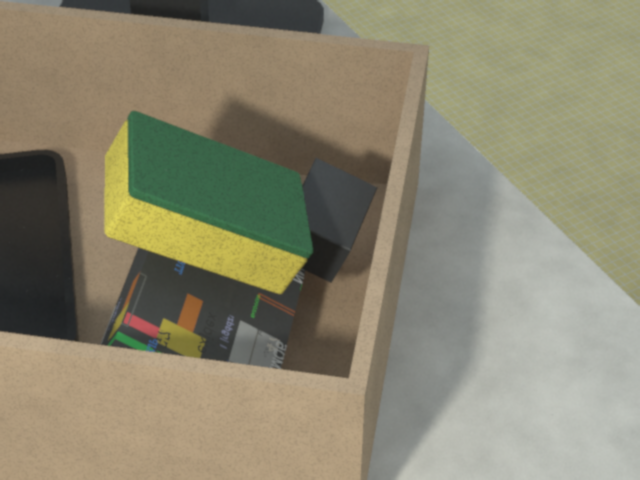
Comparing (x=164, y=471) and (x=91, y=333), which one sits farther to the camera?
(x=91, y=333)

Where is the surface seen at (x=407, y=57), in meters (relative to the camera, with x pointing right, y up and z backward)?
(0.057, 0.120, -0.847)

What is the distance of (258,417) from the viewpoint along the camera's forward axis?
660 mm

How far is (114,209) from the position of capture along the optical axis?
0.692 metres

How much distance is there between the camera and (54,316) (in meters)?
0.826

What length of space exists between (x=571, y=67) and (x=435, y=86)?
0.288 meters

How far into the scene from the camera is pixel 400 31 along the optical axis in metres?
2.705

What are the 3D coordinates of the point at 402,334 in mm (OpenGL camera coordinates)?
(53, -60, -825)

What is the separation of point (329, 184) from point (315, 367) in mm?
114

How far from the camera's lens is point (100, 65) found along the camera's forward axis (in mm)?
894

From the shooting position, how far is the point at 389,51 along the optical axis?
2.775 ft

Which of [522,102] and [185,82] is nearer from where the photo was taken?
[185,82]

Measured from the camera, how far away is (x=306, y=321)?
0.828 m

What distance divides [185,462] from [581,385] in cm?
25.5

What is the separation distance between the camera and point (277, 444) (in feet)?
2.209

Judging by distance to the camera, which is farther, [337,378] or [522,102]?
[522,102]

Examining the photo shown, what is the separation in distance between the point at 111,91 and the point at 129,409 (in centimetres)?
30.7

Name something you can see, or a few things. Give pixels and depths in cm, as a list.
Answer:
- block [333, 216]: 78.1 cm
